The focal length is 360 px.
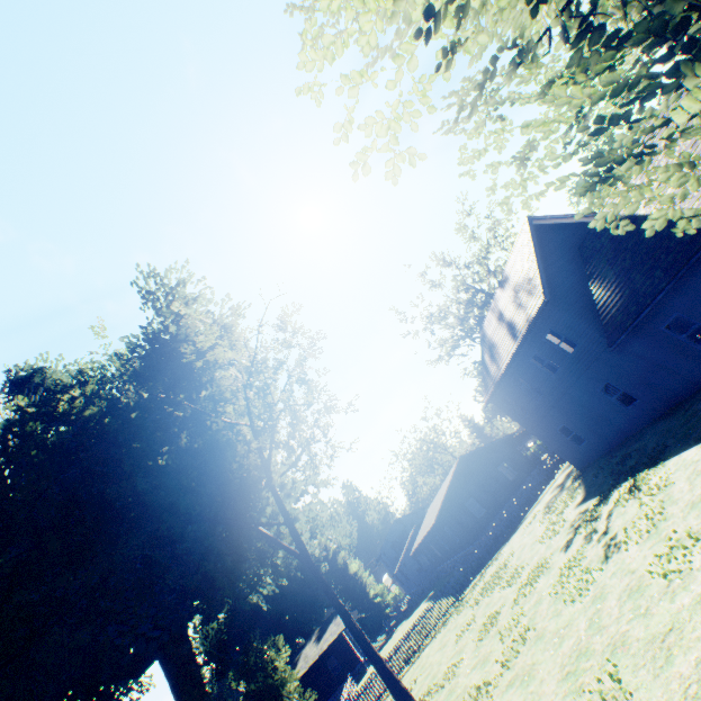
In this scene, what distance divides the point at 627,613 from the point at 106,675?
26.6 meters

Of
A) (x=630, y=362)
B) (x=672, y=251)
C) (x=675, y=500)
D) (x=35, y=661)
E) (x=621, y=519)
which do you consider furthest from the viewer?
(x=35, y=661)

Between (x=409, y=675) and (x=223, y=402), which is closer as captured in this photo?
(x=223, y=402)

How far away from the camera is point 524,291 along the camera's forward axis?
20.4 metres

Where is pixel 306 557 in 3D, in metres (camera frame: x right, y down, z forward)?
(-2.13, 10.09, 17.65)

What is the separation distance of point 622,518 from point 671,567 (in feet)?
15.1

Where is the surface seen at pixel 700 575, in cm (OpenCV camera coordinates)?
(640, 411, 660)

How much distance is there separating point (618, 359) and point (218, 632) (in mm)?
61723

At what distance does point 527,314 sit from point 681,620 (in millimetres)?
15522

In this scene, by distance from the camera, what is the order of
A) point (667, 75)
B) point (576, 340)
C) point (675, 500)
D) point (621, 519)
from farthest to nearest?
point (576, 340)
point (621, 519)
point (675, 500)
point (667, 75)

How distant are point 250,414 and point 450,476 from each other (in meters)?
23.7

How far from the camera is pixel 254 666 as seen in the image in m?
24.0

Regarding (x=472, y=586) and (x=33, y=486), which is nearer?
(x=33, y=486)

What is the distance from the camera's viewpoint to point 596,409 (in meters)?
19.3

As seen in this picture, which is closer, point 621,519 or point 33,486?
point 621,519

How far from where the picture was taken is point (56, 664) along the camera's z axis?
21630 millimetres

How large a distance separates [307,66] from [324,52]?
135 mm

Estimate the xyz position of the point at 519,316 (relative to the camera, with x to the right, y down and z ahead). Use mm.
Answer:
(9817, -1972, 20886)

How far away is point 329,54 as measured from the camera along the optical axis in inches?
85.1

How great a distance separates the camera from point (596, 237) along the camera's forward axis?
18458 millimetres

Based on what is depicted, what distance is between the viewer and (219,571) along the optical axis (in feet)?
71.1

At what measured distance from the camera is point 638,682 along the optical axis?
5970mm

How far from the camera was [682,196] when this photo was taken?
88.9 inches
